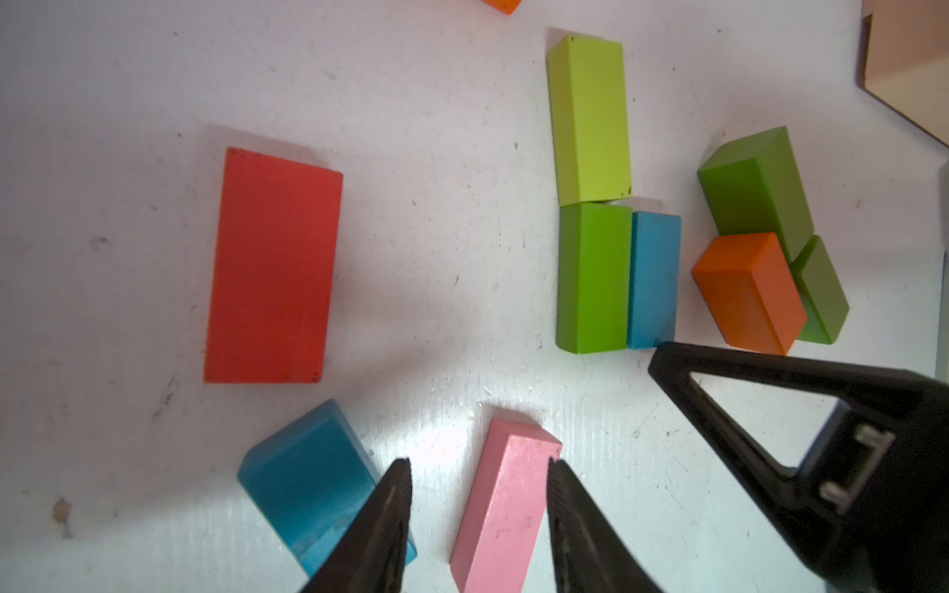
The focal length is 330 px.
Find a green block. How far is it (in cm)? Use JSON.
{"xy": [584, 60], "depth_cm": 13.2}
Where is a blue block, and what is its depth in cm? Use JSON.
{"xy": [308, 476], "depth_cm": 10.2}
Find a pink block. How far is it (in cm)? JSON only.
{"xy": [505, 507], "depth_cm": 13.1}
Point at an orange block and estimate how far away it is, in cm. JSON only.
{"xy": [739, 273], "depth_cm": 16.7}
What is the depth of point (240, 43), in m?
0.099
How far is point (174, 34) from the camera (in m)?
0.093
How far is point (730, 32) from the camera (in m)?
0.188
